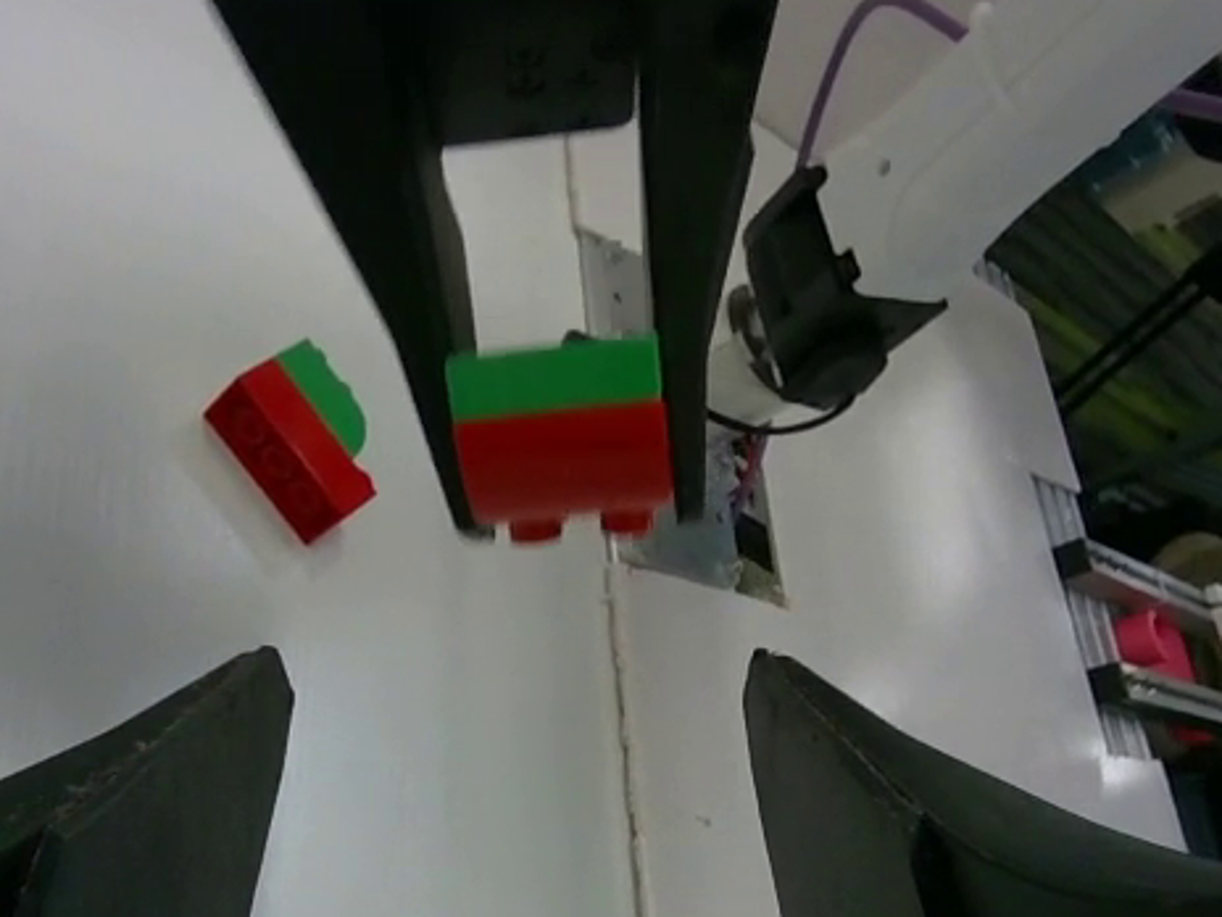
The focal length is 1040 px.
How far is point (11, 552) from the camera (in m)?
0.324
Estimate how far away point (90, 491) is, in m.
0.347
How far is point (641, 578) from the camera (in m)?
0.508
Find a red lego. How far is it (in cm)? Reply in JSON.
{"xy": [269, 425], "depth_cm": 37.1}
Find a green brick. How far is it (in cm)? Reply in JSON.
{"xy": [596, 372], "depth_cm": 15.6}
